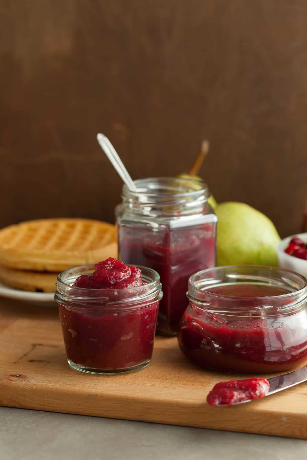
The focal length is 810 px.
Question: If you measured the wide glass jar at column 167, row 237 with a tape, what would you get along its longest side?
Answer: About 11.5 cm

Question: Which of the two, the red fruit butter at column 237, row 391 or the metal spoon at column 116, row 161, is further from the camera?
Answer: The metal spoon

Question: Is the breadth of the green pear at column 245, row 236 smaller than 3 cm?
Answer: No

